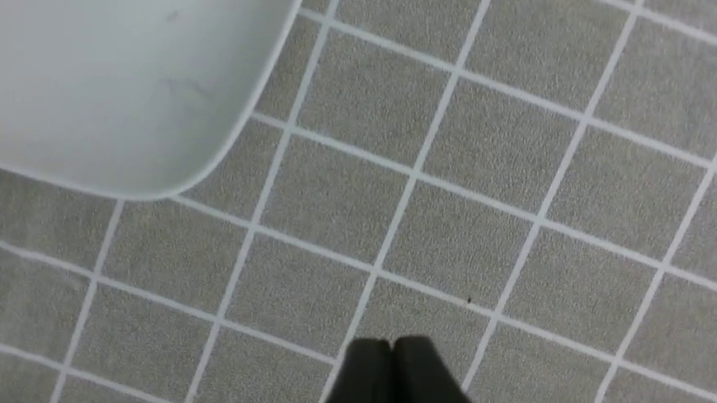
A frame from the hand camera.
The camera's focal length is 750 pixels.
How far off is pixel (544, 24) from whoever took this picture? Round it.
26 cm.
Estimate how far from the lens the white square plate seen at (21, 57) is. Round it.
The camera is 26 cm from the white square plate seen at (21, 57).
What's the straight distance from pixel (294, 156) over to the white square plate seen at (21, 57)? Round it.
It's about 10 cm.
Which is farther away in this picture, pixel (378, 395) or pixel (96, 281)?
Pixel (96, 281) is further.
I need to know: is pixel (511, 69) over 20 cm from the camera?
yes
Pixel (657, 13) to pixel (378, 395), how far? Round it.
That's roughly 21 cm.
